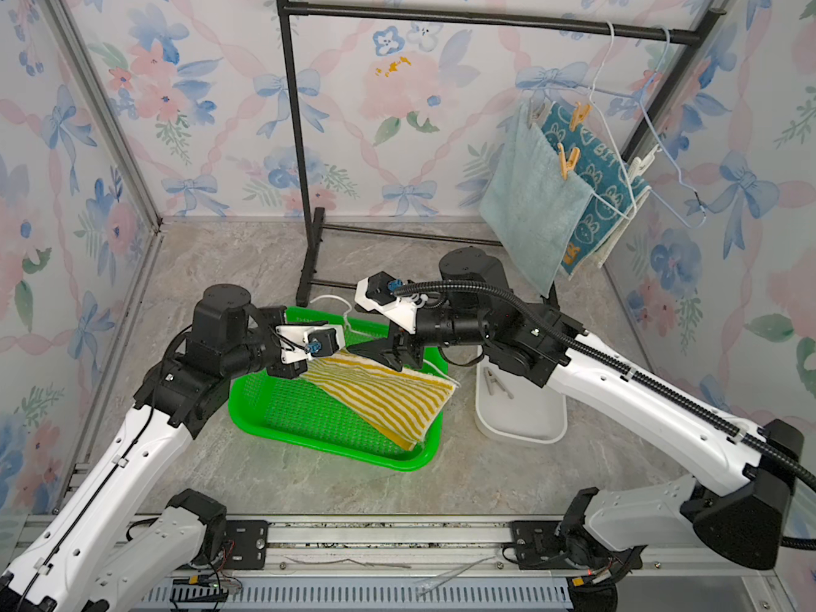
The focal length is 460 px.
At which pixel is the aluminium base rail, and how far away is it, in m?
(272, 565), 0.749 m
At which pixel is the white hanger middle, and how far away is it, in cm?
(615, 142), 70.2 cm
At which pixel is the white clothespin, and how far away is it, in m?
(638, 164), 0.749 m
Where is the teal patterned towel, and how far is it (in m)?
(580, 143), 0.853 m
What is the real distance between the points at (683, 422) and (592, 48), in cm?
79.4
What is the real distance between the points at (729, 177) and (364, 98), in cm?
70.9
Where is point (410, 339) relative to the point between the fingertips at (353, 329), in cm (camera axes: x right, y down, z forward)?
7.2, 0.2, -7.7
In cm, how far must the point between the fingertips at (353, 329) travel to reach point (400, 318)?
11.2
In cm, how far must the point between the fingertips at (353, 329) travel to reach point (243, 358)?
16.6
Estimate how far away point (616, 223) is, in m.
0.828
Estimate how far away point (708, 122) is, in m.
0.883
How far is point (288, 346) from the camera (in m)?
0.628
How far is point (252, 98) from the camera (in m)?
1.001
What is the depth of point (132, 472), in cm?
45.2
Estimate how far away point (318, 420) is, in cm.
89.3
